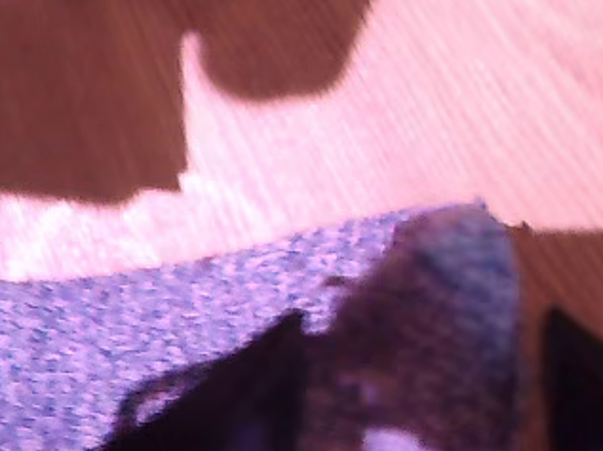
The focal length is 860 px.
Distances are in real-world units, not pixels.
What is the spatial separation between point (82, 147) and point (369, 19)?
0.076 m

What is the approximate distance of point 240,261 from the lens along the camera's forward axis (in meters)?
0.196

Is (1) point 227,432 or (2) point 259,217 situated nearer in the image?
(1) point 227,432

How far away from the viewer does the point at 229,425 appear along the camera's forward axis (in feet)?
0.322

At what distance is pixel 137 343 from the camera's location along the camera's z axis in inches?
7.61

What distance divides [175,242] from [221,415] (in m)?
0.115

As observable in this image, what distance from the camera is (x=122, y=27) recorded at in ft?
0.704

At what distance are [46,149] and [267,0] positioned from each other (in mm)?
64

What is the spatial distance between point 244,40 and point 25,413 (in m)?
0.097

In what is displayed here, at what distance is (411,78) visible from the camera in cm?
21.1

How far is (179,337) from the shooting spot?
0.631 ft

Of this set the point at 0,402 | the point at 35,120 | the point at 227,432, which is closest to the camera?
the point at 227,432

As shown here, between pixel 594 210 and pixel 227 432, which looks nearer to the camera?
pixel 227 432

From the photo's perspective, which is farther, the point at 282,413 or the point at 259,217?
the point at 259,217

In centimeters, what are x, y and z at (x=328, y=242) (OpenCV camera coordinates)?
(0.6, 0.4, 19.5)

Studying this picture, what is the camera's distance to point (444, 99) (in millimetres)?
211

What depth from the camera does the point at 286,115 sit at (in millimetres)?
212

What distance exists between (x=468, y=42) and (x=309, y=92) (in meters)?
0.042

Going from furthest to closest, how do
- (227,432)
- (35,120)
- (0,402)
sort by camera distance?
1. (35,120)
2. (0,402)
3. (227,432)

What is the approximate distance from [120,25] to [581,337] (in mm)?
143

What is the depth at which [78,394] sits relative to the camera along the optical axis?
7.60 inches

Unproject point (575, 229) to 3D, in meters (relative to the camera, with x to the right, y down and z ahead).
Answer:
(0.068, 0.001, 0.208)

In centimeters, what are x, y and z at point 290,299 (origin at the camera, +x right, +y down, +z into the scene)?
(-0.2, 1.6, 18.9)
